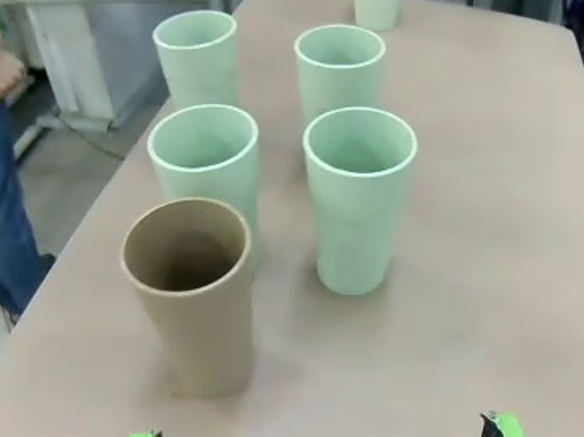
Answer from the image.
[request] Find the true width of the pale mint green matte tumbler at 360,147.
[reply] about 7.6cm
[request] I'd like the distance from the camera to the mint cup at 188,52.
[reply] about 55.4cm
